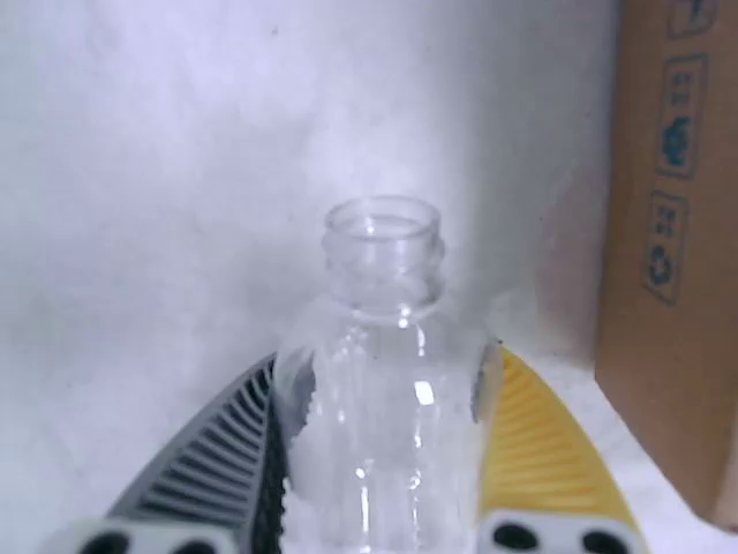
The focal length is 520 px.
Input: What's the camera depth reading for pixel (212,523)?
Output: 7.7 cm
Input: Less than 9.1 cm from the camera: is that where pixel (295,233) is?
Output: no
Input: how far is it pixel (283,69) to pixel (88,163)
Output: 5.0 cm
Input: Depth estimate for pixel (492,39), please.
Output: 11.5 cm
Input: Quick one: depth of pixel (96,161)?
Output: 12.1 cm
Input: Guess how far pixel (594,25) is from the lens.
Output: 11.4 cm
